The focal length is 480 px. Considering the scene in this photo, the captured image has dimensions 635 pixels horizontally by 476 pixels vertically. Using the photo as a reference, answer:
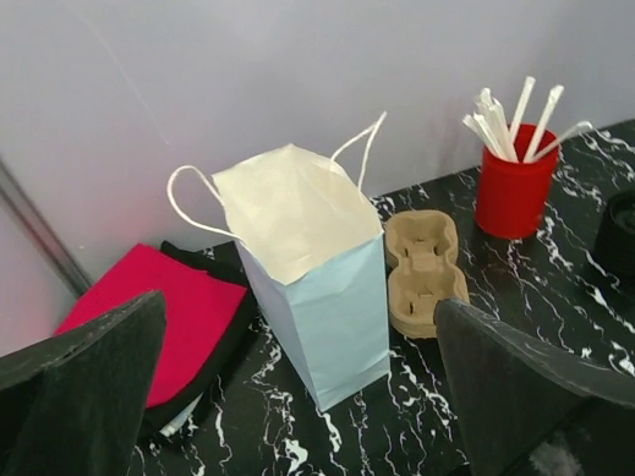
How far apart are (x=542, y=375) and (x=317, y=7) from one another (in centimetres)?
65.2

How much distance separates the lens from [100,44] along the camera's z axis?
59.2 centimetres

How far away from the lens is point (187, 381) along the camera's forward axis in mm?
645

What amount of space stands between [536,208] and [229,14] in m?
0.54

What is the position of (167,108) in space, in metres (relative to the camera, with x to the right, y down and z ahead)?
(-0.214, -0.184, 0.674)

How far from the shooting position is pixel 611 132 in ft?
3.12

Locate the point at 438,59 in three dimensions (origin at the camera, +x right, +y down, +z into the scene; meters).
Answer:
(0.189, -0.280, 0.753)

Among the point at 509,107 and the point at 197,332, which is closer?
the point at 197,332

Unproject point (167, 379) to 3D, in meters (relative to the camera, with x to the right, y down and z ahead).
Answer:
(-0.206, 0.195, 0.644)

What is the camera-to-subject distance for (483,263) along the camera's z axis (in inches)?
30.23

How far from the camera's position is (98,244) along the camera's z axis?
797 millimetres

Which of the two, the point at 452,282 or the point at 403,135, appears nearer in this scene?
the point at 452,282

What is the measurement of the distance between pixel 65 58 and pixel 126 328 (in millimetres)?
600

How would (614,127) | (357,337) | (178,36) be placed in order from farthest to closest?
(614,127)
(178,36)
(357,337)

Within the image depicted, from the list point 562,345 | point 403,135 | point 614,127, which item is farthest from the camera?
point 614,127

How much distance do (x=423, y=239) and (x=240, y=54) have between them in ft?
1.29

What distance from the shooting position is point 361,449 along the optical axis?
59.0cm

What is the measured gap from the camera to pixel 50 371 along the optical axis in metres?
0.08

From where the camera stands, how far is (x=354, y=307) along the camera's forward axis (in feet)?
1.68

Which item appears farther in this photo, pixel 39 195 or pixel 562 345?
pixel 39 195

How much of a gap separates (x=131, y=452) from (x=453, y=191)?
841 mm

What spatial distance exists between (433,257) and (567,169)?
39.4cm

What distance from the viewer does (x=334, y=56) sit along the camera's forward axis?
69.9cm
